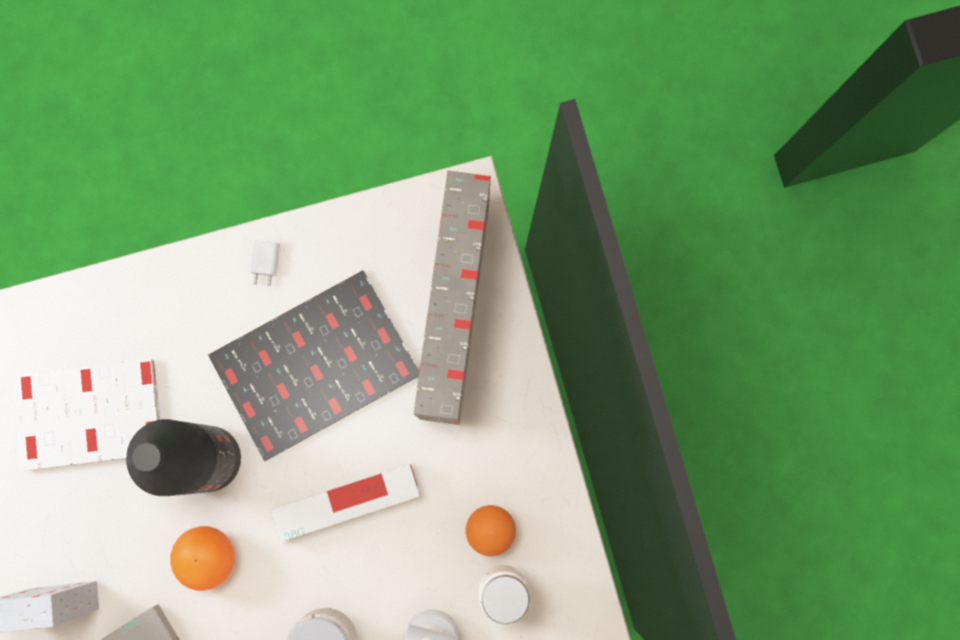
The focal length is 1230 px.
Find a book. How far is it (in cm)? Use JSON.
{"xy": [82, 412], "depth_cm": 161.5}
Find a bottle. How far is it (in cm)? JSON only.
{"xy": [182, 458], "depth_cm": 136.7}
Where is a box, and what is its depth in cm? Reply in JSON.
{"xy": [47, 606], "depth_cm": 143.0}
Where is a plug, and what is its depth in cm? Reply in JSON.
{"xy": [265, 259], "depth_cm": 164.1}
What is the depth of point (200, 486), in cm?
145.5
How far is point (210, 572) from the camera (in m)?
1.542
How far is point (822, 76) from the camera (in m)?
2.650
